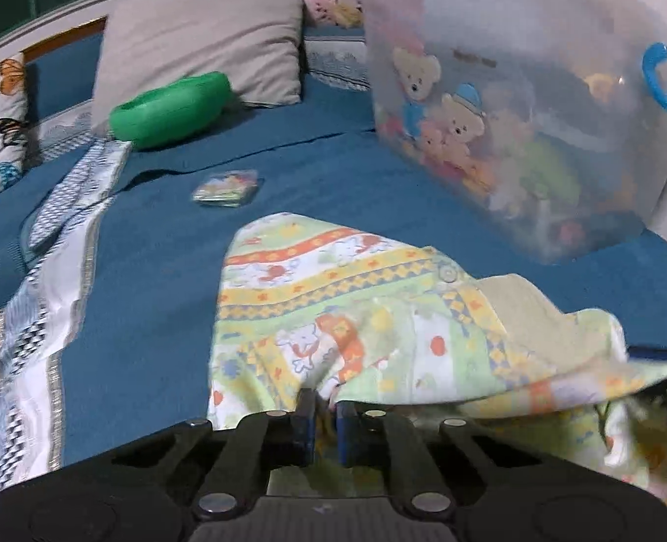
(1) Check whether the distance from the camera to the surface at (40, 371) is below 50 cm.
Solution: Yes
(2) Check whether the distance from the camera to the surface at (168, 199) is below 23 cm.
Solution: No
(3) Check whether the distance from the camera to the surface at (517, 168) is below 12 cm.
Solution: No
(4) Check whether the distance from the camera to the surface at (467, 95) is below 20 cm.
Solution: No
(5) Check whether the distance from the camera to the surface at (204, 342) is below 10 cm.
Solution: No
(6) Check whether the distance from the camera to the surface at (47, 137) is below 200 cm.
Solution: Yes
